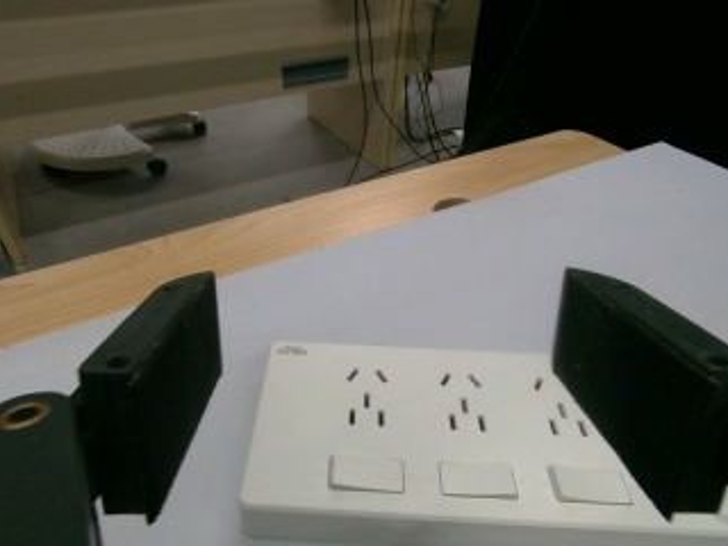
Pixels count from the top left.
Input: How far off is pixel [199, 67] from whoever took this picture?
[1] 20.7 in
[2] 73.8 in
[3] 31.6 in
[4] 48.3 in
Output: [4]
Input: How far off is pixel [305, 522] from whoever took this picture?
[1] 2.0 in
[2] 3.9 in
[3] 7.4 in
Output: [3]
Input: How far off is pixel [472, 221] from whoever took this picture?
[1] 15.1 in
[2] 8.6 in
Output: [1]
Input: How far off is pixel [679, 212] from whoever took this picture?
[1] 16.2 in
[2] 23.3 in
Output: [1]
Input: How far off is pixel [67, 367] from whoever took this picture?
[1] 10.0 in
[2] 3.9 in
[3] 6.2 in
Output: [1]
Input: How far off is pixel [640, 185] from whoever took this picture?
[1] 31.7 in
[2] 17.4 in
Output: [2]
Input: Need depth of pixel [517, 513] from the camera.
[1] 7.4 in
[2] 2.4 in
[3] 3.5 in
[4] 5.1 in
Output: [1]
